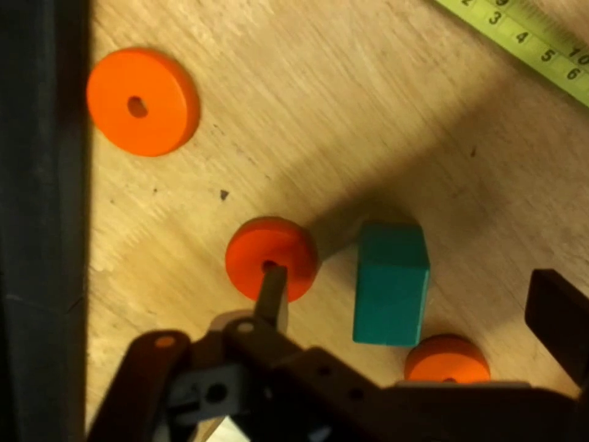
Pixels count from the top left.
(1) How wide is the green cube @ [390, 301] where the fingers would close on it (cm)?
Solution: 2.4 centimetres.
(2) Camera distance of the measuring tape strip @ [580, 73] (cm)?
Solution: 13.5 centimetres.
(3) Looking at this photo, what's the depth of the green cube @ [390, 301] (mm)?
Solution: 150 millimetres.
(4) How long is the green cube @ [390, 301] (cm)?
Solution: 4.5 centimetres.
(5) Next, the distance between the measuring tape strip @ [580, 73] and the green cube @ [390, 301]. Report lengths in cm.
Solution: 9.1 centimetres.
